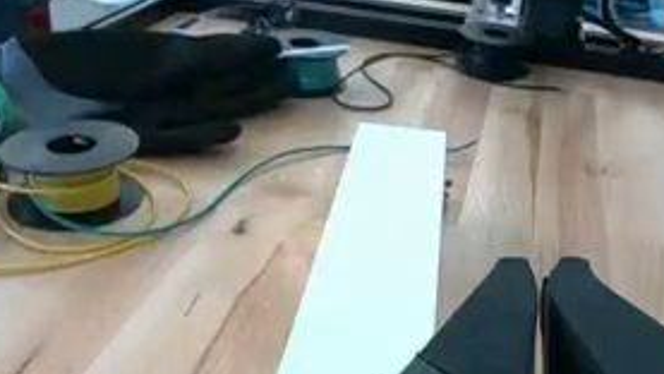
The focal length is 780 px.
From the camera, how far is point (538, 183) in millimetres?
489

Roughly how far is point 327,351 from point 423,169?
14.6cm

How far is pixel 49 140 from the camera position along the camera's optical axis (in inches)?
17.95

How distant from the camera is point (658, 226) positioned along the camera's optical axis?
0.440 meters

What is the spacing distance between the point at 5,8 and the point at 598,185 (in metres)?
2.412

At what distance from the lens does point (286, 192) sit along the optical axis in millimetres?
475

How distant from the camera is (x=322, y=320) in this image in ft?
0.971

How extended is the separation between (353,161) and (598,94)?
32.1 cm

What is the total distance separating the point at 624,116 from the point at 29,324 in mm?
444

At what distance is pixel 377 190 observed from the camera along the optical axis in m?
0.382

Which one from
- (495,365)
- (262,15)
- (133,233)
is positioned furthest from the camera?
(262,15)

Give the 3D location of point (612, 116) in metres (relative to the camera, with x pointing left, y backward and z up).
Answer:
(-0.225, -0.594, 0.056)

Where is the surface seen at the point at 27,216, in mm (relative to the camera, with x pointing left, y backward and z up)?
(159, -448, -15)

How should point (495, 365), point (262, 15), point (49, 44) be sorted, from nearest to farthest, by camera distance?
point (495, 365)
point (49, 44)
point (262, 15)

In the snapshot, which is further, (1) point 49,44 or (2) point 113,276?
(1) point 49,44

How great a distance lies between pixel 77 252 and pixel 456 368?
1.234 ft

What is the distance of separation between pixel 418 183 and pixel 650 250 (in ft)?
0.476

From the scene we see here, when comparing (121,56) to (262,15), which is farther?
(262,15)

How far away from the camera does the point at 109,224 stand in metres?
0.444

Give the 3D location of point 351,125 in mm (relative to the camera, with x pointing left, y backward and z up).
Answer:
(-16, -567, 44)

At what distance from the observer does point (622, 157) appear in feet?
1.721

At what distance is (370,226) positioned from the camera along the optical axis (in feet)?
1.154

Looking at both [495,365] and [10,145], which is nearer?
[495,365]
